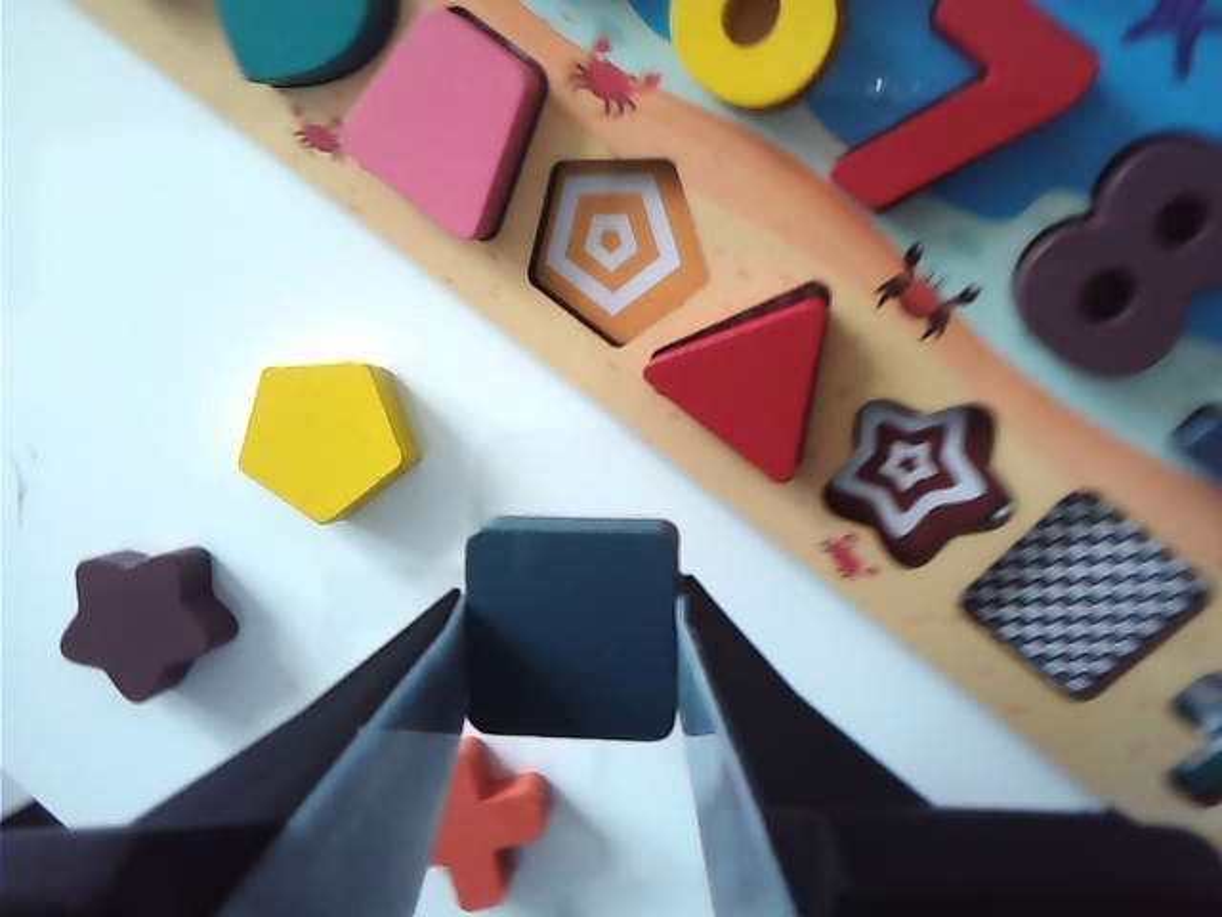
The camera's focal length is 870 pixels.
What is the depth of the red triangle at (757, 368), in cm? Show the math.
True span ≈ 3.5 cm
Opposite edges: (710, 431), (821, 285)
Apparent span = sqrt((821 - 710)^2 + (431 - 285)^2) = 183 px
Depth = focal length * true span / apparent span = 870 * 3.5 / 183 = 16.6 cm
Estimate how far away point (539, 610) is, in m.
0.112
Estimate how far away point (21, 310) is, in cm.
19.5
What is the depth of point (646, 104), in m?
0.163
